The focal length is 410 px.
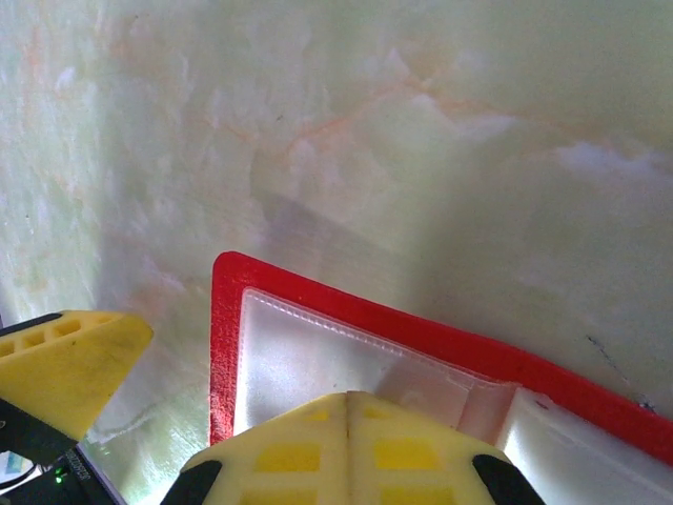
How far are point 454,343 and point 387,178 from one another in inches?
1.52

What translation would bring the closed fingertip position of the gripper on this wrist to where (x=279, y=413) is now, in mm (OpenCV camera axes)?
(-20, 12, 31)

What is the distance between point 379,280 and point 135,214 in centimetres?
12.9

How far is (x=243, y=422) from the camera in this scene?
0.14 m

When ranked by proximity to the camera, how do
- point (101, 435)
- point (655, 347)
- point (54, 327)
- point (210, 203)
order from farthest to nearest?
point (101, 435), point (54, 327), point (210, 203), point (655, 347)

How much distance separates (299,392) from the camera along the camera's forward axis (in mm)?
116

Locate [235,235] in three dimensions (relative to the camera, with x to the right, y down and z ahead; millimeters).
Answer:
(-34, -6, 134)

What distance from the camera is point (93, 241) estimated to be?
8.64 inches

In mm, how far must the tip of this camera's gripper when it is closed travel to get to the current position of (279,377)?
34

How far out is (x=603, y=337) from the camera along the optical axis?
0.07 metres

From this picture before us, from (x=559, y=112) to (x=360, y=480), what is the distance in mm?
66

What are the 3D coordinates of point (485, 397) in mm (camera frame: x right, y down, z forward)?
(29, 29, 81)

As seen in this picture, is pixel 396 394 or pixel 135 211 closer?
pixel 396 394

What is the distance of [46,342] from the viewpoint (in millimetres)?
162

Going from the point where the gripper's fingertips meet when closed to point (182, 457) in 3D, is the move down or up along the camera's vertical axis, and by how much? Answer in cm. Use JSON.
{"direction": "down", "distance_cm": 6.4}

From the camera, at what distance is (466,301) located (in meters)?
0.09

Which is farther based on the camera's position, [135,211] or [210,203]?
[135,211]

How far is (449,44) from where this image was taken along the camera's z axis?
0.08m

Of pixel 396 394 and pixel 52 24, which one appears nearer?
pixel 396 394

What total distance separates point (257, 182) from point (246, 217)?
1.2cm

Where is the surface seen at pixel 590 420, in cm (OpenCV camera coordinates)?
(4.4, 2.9, 7.1)

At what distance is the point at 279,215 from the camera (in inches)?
4.65

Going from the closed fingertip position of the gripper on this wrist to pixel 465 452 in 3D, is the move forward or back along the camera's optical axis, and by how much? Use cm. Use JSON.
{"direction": "back", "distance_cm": 2.8}

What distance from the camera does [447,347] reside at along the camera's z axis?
86 mm

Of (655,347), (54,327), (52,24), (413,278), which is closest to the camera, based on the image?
(655,347)

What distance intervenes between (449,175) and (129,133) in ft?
0.47
